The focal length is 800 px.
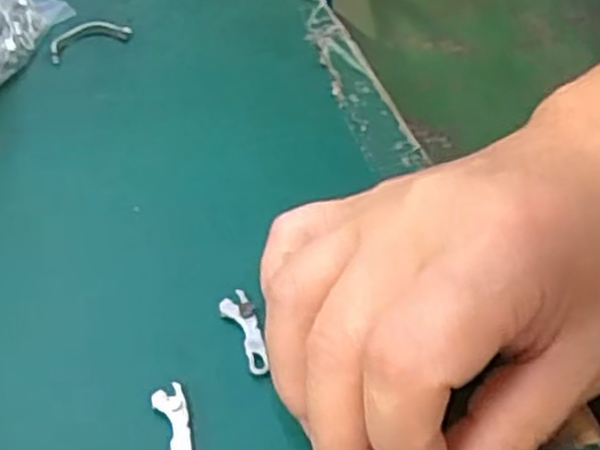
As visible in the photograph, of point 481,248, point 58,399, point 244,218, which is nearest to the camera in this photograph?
point 481,248

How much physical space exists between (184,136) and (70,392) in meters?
0.112

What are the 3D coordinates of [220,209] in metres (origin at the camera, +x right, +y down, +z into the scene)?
(-0.029, -0.006, 0.284)

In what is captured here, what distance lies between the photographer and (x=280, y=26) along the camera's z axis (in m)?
0.348

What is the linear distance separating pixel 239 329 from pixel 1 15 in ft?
0.565

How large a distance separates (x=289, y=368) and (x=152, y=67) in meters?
0.165

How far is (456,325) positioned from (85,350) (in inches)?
4.76

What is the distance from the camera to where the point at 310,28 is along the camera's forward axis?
0.347 metres

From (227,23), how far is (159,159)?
85mm

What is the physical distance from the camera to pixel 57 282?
0.257 m

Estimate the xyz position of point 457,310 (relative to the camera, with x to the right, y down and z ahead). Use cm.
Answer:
(3.4, 1.9, 18.0)

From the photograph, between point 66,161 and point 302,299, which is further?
point 66,161

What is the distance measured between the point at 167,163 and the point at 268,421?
10.9cm

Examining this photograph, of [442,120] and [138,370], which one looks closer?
[138,370]

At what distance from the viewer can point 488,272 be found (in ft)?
0.599

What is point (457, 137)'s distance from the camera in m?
1.327

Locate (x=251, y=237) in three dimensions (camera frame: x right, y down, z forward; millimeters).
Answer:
(-17, 4, 275)

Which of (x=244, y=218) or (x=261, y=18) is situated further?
(x=261, y=18)

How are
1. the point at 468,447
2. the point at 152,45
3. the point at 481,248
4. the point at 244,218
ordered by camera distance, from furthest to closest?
1. the point at 152,45
2. the point at 244,218
3. the point at 468,447
4. the point at 481,248

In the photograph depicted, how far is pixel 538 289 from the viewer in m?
0.186

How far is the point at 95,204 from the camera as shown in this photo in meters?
0.278

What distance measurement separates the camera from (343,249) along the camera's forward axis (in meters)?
0.213

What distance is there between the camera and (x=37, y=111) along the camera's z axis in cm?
30.3
